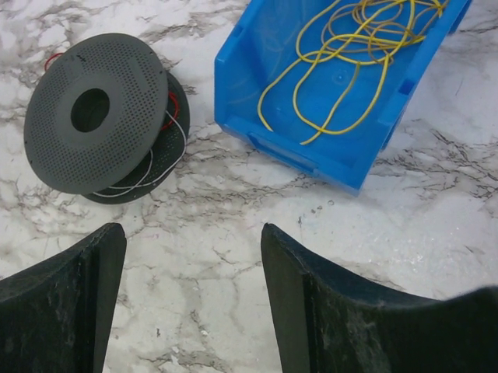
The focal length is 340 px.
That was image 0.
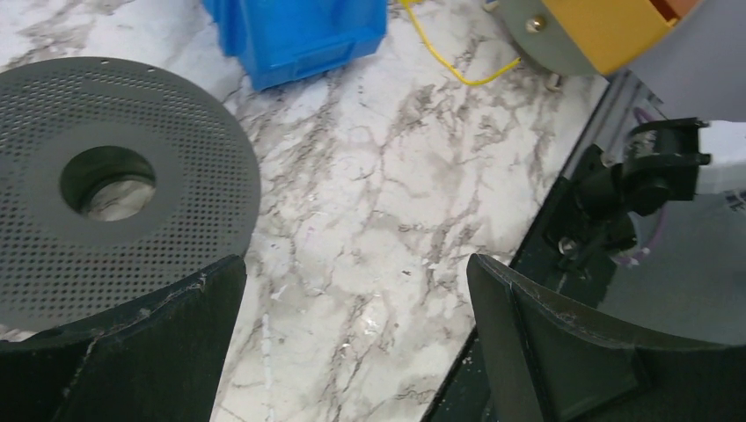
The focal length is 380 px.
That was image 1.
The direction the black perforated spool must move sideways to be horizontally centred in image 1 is right.
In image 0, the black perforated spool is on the left.
